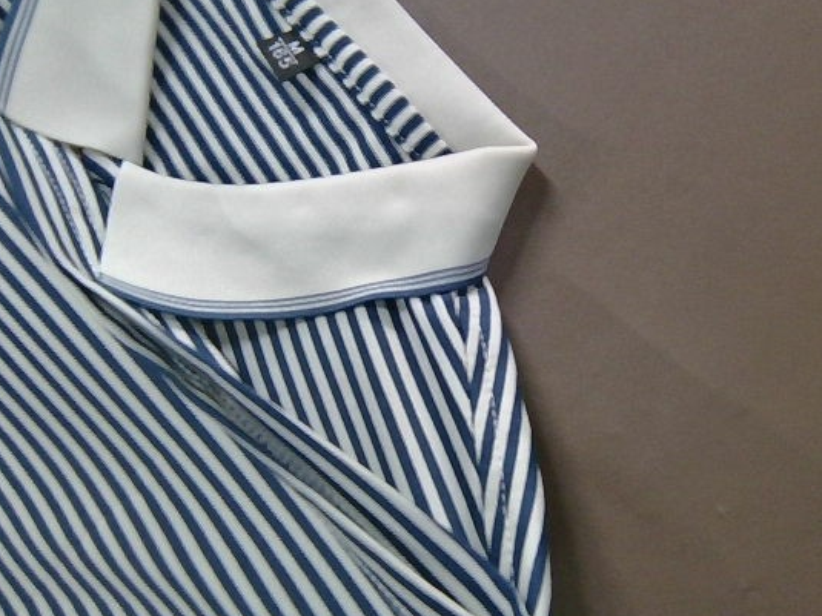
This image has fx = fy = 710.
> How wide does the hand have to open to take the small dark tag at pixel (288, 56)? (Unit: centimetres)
1.2
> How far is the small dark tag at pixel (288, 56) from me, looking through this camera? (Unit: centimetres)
22.1
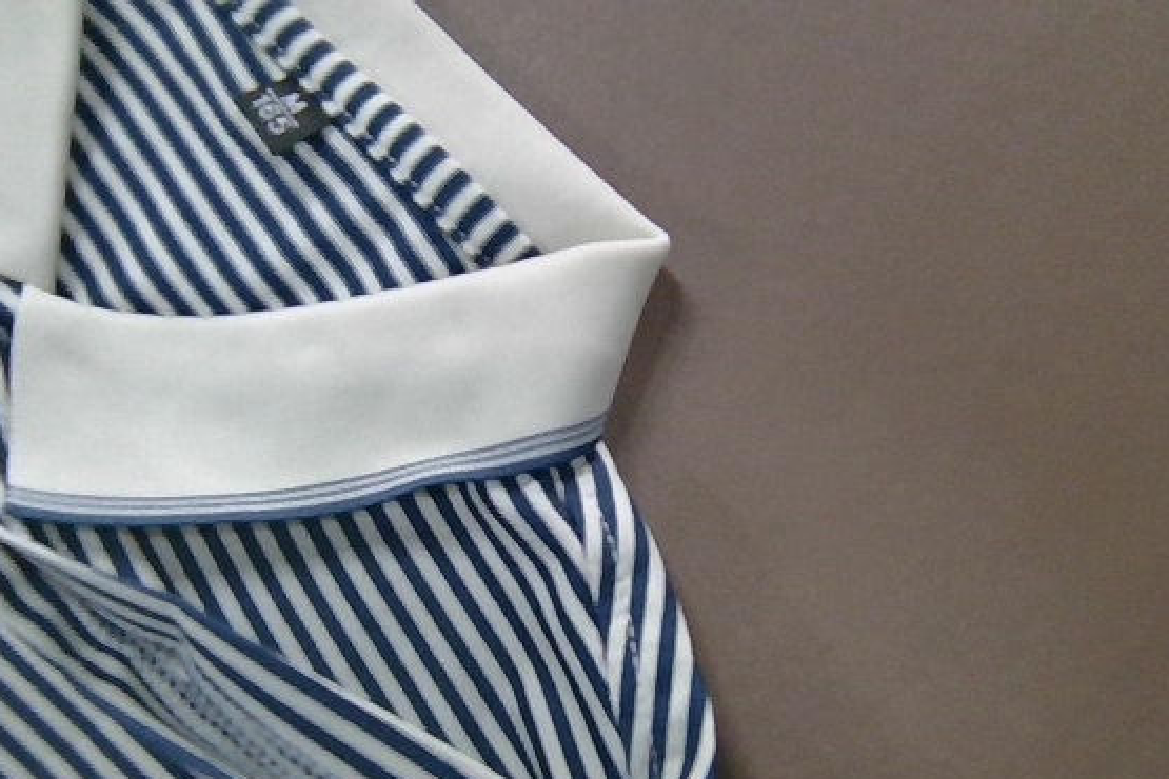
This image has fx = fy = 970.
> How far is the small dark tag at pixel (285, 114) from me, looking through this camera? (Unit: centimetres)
20.2
